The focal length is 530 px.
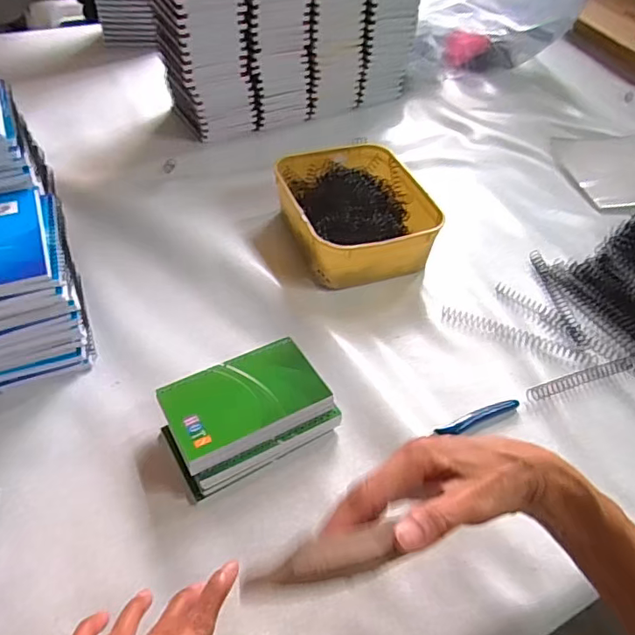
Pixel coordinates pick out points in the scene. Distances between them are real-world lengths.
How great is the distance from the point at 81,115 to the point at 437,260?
0.631m

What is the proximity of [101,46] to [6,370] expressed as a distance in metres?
0.858

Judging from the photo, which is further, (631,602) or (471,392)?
(471,392)

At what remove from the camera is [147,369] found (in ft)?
1.699

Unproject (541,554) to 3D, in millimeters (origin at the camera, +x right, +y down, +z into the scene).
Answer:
(169, 179, 398)

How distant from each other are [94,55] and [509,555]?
1131mm

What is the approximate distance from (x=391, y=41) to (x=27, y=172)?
629mm

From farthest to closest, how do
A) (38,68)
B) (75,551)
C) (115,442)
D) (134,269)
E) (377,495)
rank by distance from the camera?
(38,68)
(134,269)
(115,442)
(75,551)
(377,495)

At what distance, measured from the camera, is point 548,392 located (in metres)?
0.512

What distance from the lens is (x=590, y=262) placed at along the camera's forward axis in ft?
2.099

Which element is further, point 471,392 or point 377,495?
point 471,392

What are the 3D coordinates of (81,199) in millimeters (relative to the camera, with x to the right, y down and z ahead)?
(-307, -153, 686)

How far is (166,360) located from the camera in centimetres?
52.7

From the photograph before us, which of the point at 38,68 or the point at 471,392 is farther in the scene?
the point at 38,68

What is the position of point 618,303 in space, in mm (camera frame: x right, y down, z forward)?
(339, -16, 593)

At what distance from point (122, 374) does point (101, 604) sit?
205 millimetres

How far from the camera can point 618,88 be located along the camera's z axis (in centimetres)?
100.9

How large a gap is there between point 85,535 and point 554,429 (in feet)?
1.340

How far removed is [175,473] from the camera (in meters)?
0.439

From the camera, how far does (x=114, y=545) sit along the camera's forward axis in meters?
0.397

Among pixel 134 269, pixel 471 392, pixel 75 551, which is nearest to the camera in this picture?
pixel 75 551

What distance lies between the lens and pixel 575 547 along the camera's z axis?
0.316m

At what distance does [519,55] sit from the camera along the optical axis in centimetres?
103.5
